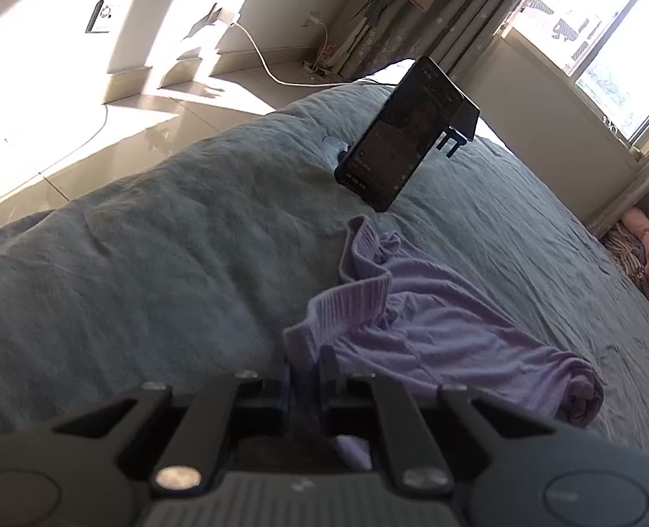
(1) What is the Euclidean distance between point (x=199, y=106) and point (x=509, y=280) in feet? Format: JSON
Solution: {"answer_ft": 3.8}
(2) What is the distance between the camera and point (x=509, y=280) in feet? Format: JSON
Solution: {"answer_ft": 1.7}
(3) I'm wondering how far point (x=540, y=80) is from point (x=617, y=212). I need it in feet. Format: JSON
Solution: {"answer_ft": 3.1}
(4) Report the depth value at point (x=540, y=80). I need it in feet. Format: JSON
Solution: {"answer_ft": 7.1}
